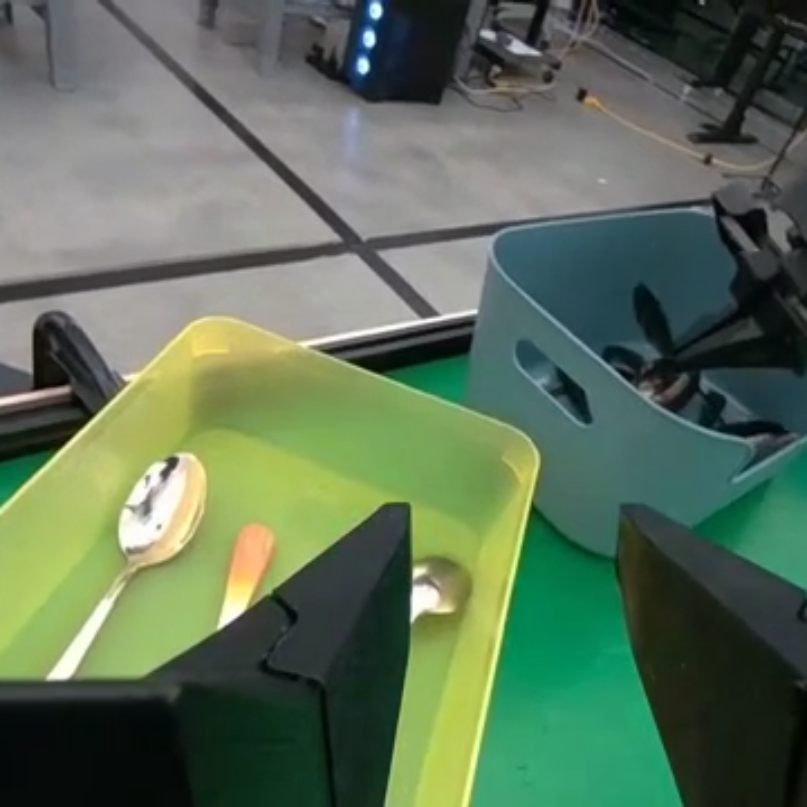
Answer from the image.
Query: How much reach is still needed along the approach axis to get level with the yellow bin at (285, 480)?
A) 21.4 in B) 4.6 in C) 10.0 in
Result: C)
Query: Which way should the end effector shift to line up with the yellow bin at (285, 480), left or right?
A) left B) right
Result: A)
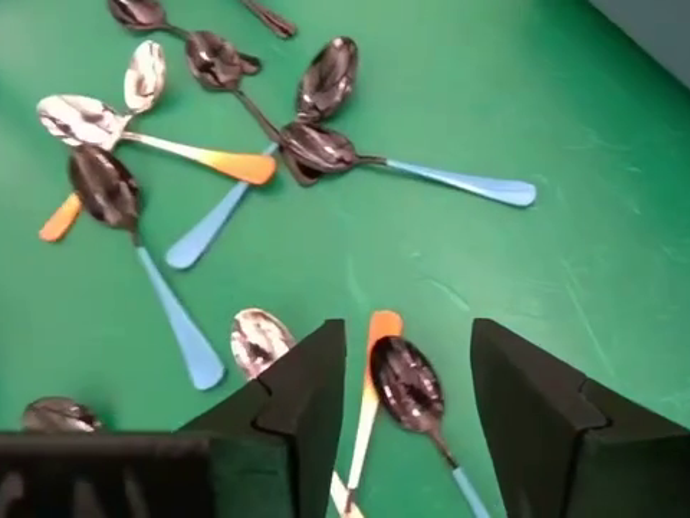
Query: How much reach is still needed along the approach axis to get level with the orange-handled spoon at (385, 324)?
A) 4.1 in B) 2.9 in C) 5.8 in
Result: C)
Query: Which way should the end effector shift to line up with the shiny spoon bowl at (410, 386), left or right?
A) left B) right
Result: B)
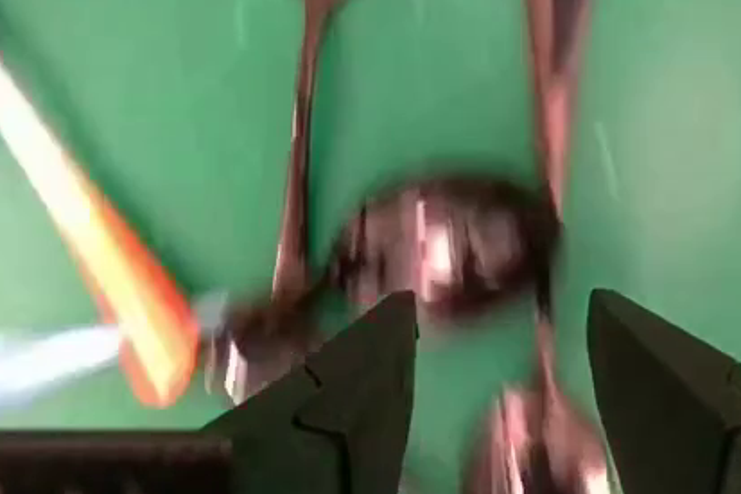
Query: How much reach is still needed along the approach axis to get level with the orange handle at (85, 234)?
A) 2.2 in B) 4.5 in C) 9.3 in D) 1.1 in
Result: A)
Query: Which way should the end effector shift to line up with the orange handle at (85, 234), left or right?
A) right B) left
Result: B)
